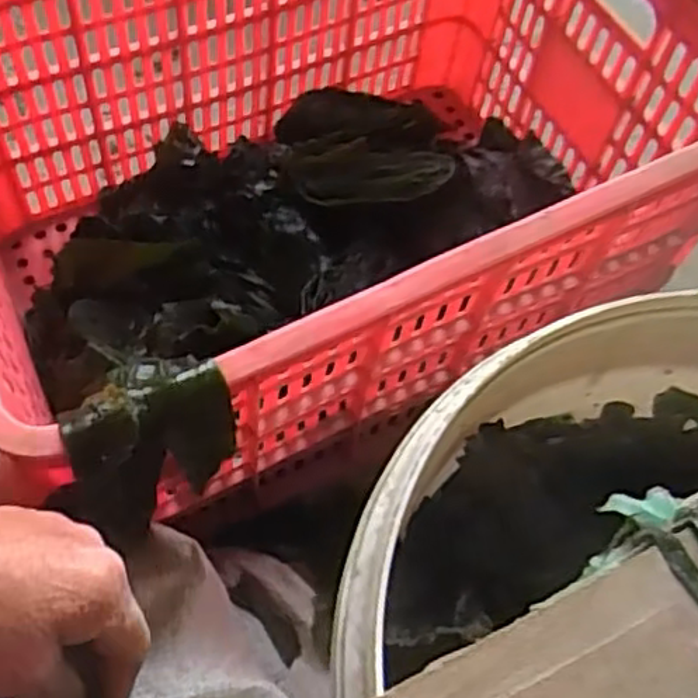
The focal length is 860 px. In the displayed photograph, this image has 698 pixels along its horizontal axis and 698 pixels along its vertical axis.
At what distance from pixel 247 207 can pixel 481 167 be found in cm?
20.6

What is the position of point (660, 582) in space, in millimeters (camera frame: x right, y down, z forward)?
(93, 70, 281)

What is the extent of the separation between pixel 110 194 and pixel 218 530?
333mm

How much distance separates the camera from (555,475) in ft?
1.33

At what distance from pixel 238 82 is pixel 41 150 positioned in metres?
0.19

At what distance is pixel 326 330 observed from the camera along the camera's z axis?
0.45m

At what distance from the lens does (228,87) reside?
75.6cm

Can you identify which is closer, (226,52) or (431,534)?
(431,534)

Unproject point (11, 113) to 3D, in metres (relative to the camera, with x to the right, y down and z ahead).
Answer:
(-0.271, -0.189, 0.653)

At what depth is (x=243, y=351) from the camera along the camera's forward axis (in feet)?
1.42

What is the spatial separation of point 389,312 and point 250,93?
1.315 ft

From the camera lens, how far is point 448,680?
0.27 metres

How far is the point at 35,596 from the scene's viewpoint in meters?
0.29

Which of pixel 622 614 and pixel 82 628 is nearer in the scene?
pixel 622 614

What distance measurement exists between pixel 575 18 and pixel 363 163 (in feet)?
0.67

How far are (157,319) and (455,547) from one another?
362 millimetres

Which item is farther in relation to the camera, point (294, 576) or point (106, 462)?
point (294, 576)

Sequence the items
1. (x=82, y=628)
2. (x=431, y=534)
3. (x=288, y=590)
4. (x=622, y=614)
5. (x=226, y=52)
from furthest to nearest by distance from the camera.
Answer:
1. (x=226, y=52)
2. (x=288, y=590)
3. (x=431, y=534)
4. (x=82, y=628)
5. (x=622, y=614)

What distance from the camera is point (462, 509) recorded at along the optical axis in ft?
1.31

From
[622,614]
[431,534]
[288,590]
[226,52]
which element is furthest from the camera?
[226,52]

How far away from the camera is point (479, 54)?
86.9 centimetres

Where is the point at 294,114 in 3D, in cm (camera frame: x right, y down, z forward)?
(-5.3, -22.8, 81.9)

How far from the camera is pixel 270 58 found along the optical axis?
75.3 cm
